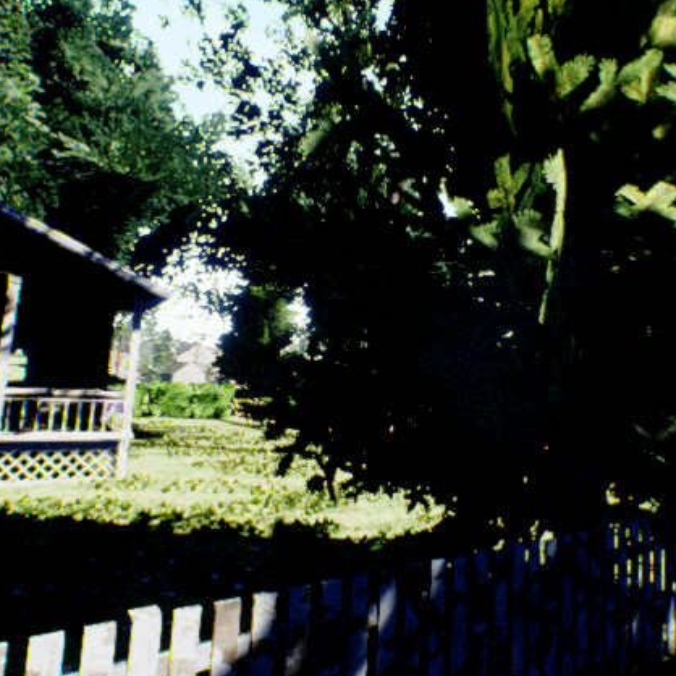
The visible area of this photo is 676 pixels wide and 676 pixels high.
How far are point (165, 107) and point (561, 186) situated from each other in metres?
49.7

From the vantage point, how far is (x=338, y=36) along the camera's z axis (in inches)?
590

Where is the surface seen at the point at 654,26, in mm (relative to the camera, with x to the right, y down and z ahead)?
(2687, -2639, 4051)

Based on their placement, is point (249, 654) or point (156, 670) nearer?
point (156, 670)

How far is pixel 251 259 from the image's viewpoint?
50.4 meters

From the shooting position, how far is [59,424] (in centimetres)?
1581

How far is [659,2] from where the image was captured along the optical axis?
391 centimetres

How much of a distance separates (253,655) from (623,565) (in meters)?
3.33

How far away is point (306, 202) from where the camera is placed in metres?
41.8

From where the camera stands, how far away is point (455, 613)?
11.1 feet

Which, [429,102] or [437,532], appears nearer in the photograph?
[437,532]

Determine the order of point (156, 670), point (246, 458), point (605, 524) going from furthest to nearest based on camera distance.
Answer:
point (246, 458) → point (605, 524) → point (156, 670)

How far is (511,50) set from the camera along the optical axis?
312 cm

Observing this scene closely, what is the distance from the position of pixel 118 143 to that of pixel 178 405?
52.3 ft

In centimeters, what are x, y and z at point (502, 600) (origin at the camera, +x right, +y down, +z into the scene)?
(117, 185, 358)

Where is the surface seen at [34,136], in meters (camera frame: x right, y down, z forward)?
(-16.43, -11.11, 30.21)

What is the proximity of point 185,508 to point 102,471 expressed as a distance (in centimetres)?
493

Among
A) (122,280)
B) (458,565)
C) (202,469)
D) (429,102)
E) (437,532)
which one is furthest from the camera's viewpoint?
(202,469)

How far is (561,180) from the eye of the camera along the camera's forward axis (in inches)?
112

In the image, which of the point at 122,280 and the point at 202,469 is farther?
the point at 202,469

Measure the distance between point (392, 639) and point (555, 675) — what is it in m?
1.65

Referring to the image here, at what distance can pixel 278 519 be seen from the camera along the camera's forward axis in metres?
9.33

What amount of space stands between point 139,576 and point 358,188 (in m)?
5.32
